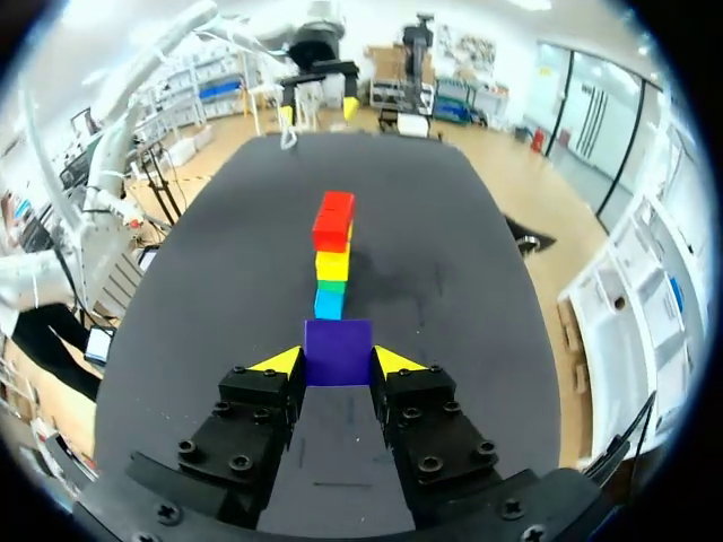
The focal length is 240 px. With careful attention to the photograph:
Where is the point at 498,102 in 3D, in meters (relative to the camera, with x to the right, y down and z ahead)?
(2.841, -3.015, 3.007)

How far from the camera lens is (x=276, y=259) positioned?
0.343m

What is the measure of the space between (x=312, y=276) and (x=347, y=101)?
0.266m

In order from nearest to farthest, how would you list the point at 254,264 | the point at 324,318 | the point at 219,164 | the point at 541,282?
the point at 324,318, the point at 254,264, the point at 541,282, the point at 219,164

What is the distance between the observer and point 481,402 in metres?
0.206

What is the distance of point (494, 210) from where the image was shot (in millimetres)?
427

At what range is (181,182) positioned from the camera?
2.087 meters

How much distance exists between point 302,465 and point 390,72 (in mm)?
4187

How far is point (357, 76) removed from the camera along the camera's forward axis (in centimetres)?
29.7

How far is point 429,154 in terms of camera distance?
580 mm

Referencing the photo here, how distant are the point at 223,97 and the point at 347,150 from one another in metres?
4.731

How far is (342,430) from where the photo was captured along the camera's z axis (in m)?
0.200

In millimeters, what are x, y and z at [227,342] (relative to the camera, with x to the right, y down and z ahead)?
(-147, 98, 258)

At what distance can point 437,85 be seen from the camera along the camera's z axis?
2.976 m

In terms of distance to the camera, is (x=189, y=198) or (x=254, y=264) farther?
(x=189, y=198)

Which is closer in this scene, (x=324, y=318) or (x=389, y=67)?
(x=324, y=318)

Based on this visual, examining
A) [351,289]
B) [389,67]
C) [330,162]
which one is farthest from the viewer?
[389,67]

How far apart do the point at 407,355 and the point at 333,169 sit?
1.367 ft

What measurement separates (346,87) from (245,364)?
41.1cm

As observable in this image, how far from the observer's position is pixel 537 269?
1304mm

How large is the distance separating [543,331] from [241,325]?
424 millimetres

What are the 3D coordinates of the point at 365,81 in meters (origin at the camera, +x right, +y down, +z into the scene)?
(0.319, -3.074, 3.178)
